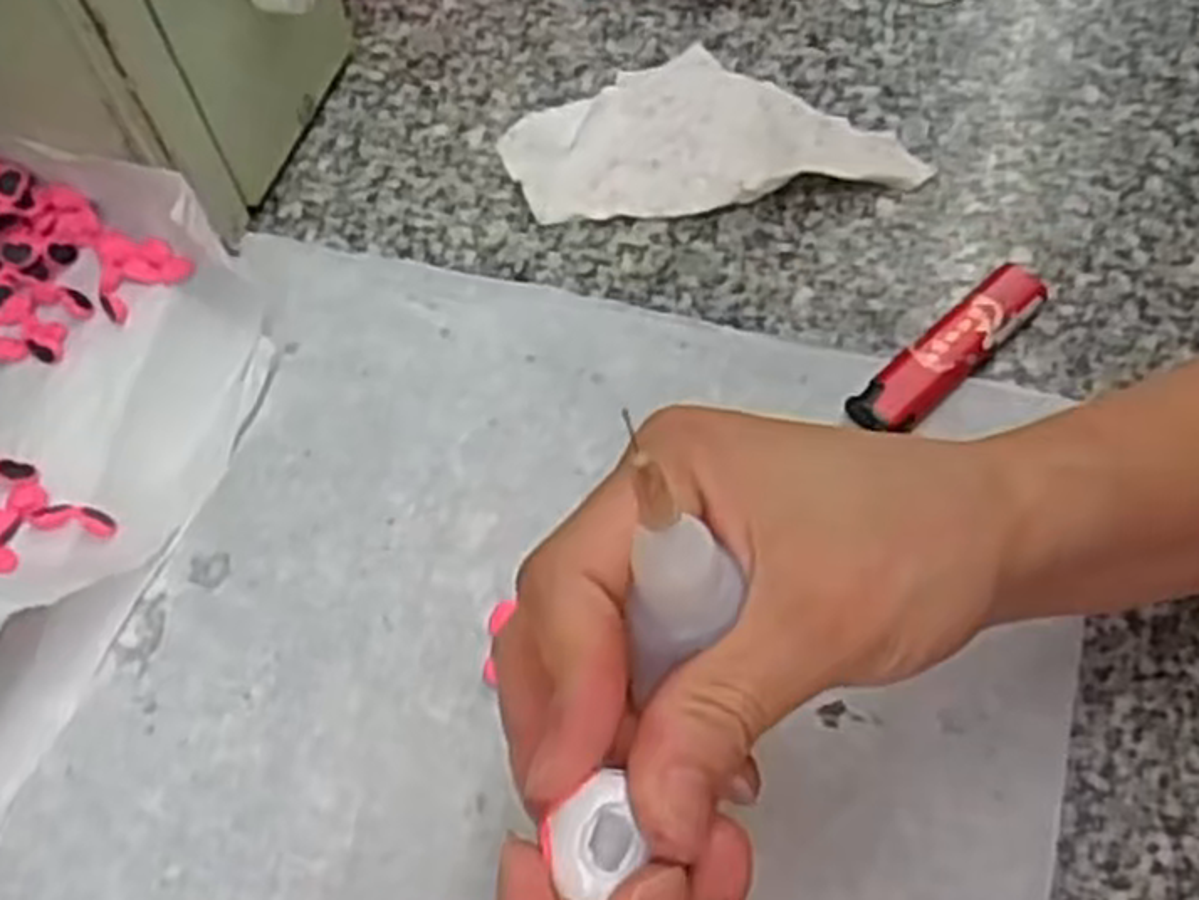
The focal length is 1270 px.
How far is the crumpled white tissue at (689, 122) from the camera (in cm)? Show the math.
Opposite edges: (511, 178), (892, 133)
Real span: about 13.6 cm
Apparent span = sqrt((892 - 511)^2 + (178 - 133)^2) = 384 px
Distance = focal length * real span / apparent span = 1270 * 13.6 / 384 = 45.0 cm
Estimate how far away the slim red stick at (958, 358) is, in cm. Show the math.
Opposite edges: (863, 429), (1035, 272)
Real span: about 7.3 cm
Apparent span = sqrt((1035 - 863)^2 + (429 - 272)^2) = 233 px
Distance = focal length * real span / apparent span = 1270 * 7.3 / 233 = 39.8 cm
